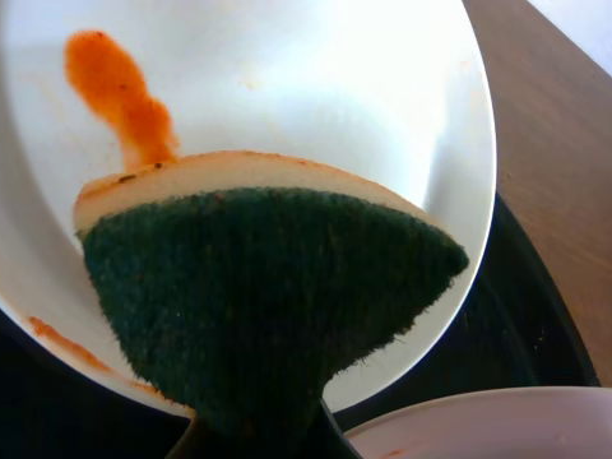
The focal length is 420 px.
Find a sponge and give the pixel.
(267, 293)
